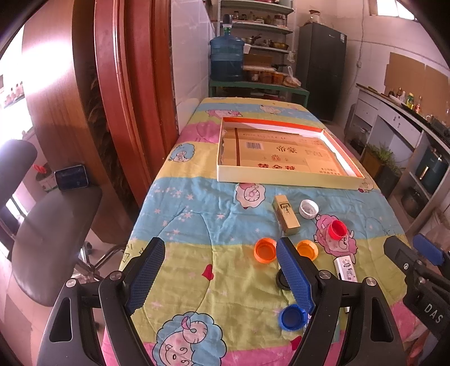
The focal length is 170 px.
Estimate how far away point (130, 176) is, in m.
0.426
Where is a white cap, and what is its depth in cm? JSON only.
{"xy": [308, 209], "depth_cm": 24.6}
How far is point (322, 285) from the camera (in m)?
0.063
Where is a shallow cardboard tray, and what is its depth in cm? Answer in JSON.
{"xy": [284, 177], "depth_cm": 27.7}
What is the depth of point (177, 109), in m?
0.400
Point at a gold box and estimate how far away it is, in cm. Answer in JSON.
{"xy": [286, 215], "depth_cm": 22.3}
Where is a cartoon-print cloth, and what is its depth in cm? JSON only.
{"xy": [197, 214], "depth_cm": 24.3}
